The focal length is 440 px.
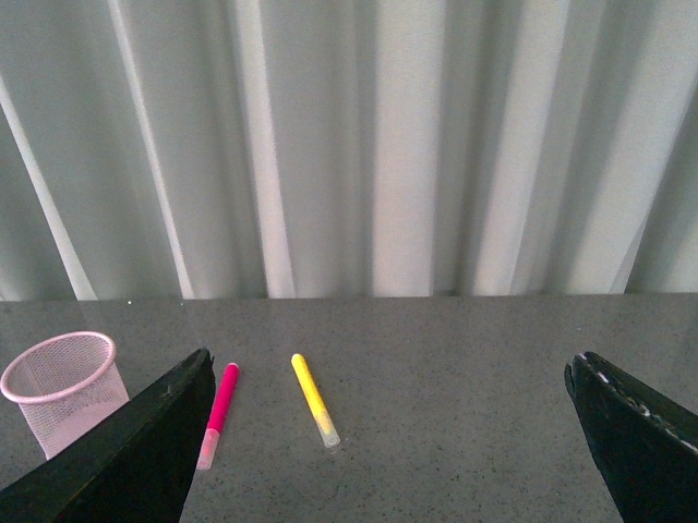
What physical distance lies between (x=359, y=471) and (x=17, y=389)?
0.308m

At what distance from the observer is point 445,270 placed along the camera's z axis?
2.254ft

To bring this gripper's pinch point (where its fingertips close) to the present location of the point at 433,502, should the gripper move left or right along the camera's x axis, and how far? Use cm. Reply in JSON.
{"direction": "right", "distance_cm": 6.4}

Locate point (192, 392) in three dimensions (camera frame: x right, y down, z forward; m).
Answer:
(-0.032, 0.025, 0.087)

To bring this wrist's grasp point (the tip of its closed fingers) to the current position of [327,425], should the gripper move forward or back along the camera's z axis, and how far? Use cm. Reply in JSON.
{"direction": "forward", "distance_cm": 33.1}

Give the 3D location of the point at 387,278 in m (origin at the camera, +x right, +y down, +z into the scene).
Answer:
(0.058, 0.018, 0.665)

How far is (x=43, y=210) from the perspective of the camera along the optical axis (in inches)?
22.43

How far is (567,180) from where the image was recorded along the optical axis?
615 millimetres

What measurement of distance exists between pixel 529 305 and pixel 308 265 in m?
0.330

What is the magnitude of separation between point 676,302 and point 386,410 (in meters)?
0.479

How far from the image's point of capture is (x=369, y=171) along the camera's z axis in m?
0.598

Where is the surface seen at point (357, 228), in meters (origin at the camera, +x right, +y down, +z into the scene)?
(0.012, -0.059, 0.660)

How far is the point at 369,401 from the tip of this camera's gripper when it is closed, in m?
0.391

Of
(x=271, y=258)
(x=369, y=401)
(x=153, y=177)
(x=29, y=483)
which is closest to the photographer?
(x=29, y=483)

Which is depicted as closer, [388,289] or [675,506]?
[675,506]

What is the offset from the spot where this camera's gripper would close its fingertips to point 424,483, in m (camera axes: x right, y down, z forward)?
(0.059, 0.170, 0.283)

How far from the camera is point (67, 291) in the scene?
69.1 centimetres

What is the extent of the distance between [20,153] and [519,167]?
66.7 centimetres

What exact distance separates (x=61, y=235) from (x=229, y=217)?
0.228 m

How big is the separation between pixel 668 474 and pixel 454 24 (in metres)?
0.537

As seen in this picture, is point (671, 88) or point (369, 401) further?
point (671, 88)

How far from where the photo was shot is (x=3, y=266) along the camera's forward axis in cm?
65.0

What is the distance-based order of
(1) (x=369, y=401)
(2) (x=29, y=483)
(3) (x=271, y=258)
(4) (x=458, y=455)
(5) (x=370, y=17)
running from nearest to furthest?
(2) (x=29, y=483) → (4) (x=458, y=455) → (1) (x=369, y=401) → (5) (x=370, y=17) → (3) (x=271, y=258)

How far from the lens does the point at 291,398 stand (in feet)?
1.569

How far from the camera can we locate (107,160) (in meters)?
0.593

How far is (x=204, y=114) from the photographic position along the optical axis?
1.824 feet

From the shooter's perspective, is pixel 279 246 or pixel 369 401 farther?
pixel 279 246
